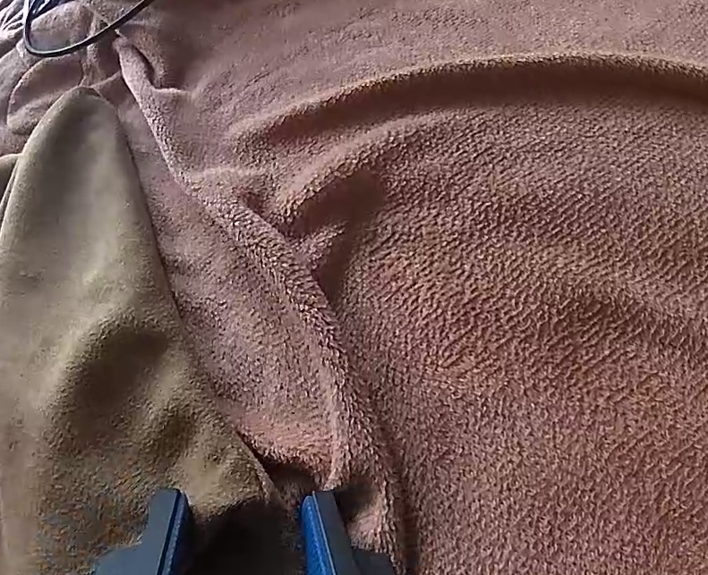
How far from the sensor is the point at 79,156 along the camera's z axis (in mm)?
239

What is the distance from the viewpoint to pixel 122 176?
0.228 m

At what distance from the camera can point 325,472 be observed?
14.8 cm

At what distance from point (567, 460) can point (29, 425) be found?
163mm

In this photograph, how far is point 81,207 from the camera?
0.722 feet

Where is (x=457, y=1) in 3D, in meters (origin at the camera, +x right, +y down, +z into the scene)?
(0.047, -0.120, 0.214)

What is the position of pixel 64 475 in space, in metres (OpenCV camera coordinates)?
(-0.084, 0.054, 0.145)

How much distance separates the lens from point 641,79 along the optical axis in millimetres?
167

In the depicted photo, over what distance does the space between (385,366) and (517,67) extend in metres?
0.116

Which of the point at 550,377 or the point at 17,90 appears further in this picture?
the point at 17,90

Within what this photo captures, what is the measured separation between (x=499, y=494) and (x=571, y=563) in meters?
0.028

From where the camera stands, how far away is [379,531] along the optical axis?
0.450ft

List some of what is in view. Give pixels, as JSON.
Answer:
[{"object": "pink-brown fleece blanket", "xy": [608, 210]}]

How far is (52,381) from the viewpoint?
0.162 meters

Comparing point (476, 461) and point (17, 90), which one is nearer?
point (476, 461)

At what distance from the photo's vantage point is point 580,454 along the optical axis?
0.139 meters

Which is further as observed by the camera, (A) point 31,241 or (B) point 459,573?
(A) point 31,241

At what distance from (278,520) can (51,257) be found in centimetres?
14.0
